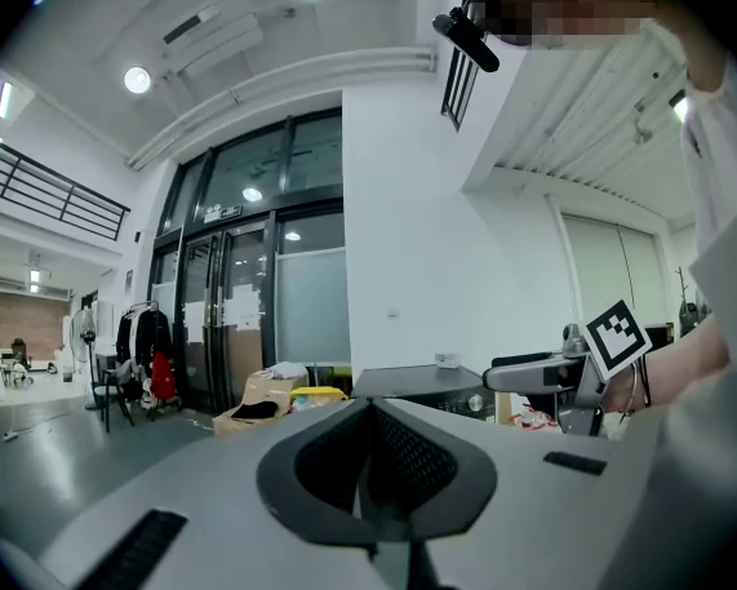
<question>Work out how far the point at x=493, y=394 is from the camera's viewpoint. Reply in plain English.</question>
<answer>As far as I can tell, the point at x=493, y=394 is 2.2 ft from the camera.</answer>
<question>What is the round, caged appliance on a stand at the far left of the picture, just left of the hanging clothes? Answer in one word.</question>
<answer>Fan</answer>
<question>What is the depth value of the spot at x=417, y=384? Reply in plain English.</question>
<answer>The distance from the camera to the spot at x=417, y=384 comes out to 2.7 ft.</answer>
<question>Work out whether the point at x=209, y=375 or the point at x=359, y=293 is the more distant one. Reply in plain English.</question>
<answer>Between the point at x=359, y=293 and the point at x=209, y=375, the one that lies farther from the camera is the point at x=209, y=375.</answer>
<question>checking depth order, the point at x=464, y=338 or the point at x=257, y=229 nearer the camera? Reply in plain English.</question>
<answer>Of the point at x=464, y=338 and the point at x=257, y=229, nearest the camera position is the point at x=464, y=338.</answer>
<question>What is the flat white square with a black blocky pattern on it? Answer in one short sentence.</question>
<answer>It is a fiducial marker, used for visual tracking.</answer>
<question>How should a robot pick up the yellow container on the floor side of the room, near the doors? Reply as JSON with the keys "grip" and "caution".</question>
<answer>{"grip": "hold it firmly by its rim or opposite sides", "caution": "keep it level so that anything inside doesn't spill"}</answer>
